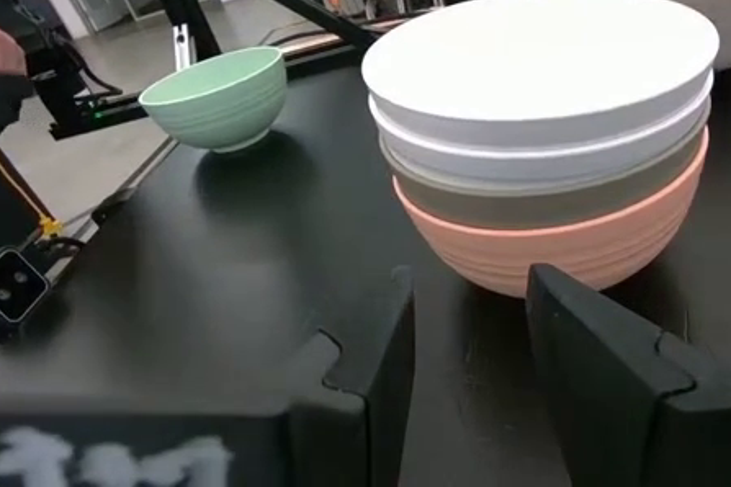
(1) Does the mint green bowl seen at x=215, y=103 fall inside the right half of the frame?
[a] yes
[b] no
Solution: b
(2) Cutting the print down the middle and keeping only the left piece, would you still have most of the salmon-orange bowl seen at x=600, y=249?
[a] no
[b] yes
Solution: a
